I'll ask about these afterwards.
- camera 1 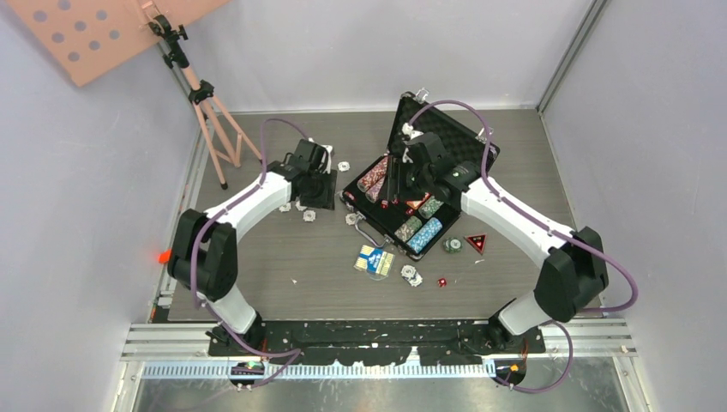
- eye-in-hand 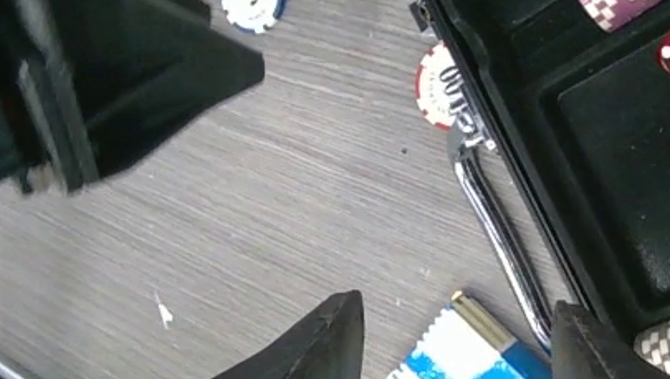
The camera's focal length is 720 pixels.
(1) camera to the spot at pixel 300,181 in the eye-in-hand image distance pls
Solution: 37.9 cm
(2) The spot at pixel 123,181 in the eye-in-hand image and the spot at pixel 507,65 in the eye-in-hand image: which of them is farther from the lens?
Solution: the spot at pixel 123,181 in the eye-in-hand image
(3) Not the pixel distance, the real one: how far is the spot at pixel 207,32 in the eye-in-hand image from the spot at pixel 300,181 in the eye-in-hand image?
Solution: 13.3 cm
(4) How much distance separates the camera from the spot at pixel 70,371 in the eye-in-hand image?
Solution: 51.6 cm
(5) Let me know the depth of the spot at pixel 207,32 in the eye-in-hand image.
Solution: 25.7 cm
